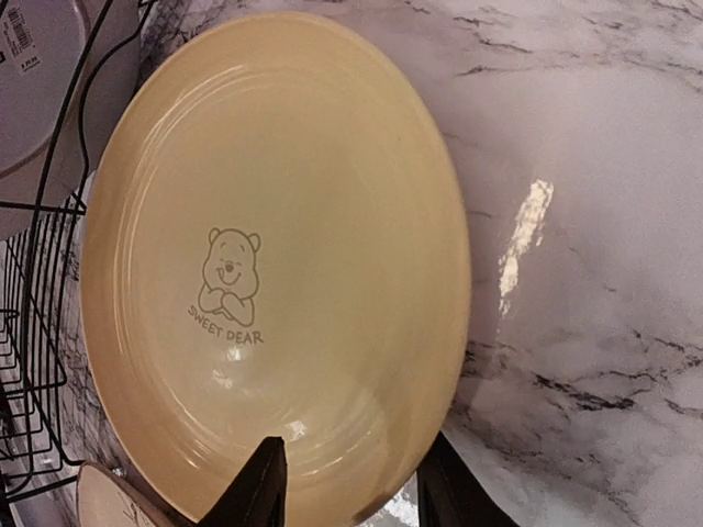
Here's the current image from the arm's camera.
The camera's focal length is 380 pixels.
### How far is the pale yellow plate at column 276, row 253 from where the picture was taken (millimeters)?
~133 millimeters

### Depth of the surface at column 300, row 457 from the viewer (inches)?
~4.8 inches

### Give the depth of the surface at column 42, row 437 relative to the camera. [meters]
~0.325 meters

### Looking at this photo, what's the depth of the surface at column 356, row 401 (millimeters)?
~114 millimeters

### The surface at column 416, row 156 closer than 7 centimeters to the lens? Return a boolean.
False

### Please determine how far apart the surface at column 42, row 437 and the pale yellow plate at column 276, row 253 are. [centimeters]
~45.0 centimeters

